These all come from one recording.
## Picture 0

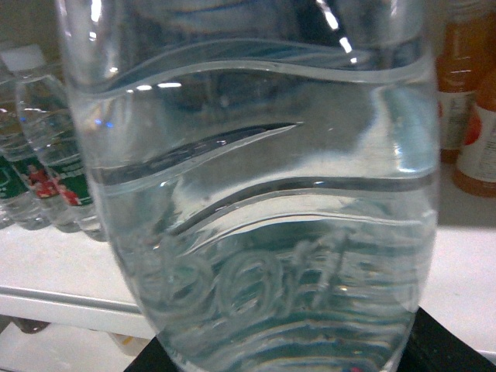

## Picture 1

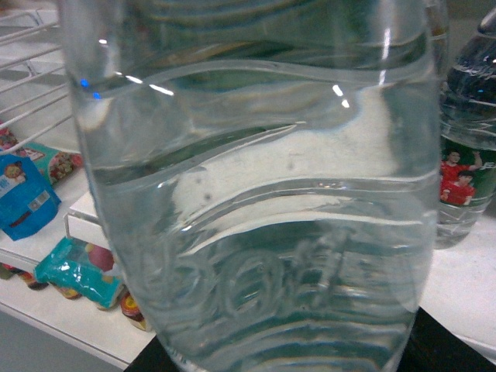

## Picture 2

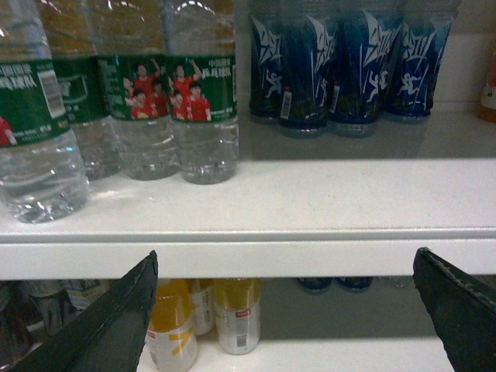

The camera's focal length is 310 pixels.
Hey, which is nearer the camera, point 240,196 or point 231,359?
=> point 240,196
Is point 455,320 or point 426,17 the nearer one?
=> point 455,320
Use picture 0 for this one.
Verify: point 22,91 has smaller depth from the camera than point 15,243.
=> Yes.
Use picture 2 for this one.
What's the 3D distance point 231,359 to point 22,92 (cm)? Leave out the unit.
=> 42.4
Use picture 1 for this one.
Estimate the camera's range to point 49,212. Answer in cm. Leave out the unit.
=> 65.8
